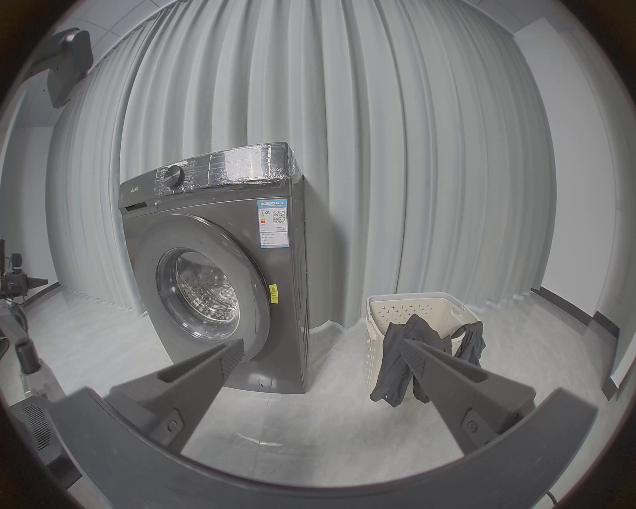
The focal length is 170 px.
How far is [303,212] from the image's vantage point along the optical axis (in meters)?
0.735

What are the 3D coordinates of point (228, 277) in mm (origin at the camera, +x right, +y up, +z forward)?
(-220, -56, 392)

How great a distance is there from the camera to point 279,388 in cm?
54.8

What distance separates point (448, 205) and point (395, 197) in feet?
1.152

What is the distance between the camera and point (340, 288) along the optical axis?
0.921 meters

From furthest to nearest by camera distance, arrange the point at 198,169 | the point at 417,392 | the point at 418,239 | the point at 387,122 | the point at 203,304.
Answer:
1. the point at 418,239
2. the point at 387,122
3. the point at 203,304
4. the point at 417,392
5. the point at 198,169

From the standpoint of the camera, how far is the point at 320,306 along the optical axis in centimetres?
94.5

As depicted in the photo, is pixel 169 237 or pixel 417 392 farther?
pixel 417 392

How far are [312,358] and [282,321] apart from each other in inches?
17.94

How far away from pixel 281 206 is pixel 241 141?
0.694m

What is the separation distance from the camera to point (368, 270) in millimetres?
940

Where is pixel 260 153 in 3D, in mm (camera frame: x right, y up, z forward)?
(-128, 223, 339)

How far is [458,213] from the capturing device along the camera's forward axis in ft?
2.516

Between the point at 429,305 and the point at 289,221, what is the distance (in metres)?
0.670

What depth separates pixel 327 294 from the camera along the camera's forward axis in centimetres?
95.7

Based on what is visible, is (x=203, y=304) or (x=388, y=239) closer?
(x=203, y=304)

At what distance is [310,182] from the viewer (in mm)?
735

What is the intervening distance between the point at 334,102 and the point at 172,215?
848mm

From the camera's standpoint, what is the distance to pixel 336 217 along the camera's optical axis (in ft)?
2.770

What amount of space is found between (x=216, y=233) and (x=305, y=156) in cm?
55.2

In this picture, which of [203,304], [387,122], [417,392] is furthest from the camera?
[387,122]

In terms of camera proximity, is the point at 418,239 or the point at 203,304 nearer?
the point at 203,304

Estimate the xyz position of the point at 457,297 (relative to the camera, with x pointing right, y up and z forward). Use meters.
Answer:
(0.933, -0.290, 0.938)
